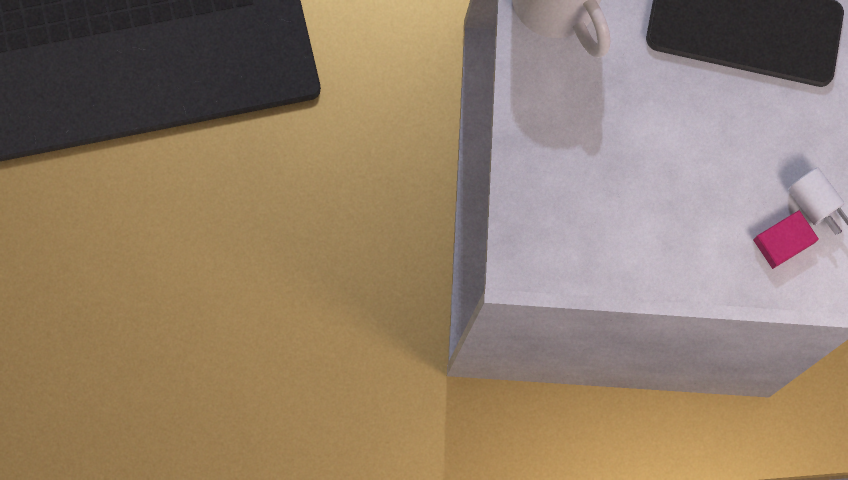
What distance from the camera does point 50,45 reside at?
196.0 centimetres

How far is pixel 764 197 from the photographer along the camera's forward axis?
1680 millimetres

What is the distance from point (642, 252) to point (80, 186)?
558mm

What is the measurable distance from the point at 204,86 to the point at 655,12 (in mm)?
466

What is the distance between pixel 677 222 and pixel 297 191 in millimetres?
427

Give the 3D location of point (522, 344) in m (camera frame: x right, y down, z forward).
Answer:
(0.081, 0.086, 1.780)

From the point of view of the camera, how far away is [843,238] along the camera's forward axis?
167.7 centimetres

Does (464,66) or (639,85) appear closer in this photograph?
(639,85)

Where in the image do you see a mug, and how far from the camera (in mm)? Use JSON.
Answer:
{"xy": [566, 21], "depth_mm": 1661}

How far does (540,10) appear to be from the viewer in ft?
5.42

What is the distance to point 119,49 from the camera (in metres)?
1.97

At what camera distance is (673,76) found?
66.86 inches

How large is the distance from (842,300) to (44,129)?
2.411ft

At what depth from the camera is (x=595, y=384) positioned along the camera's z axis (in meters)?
1.93

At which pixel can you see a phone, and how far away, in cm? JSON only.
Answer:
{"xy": [752, 35], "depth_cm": 170.4}

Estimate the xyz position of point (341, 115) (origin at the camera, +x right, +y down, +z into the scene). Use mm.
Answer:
(-76, -114, 1980)

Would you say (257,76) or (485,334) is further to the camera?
(257,76)

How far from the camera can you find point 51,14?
1.97 m
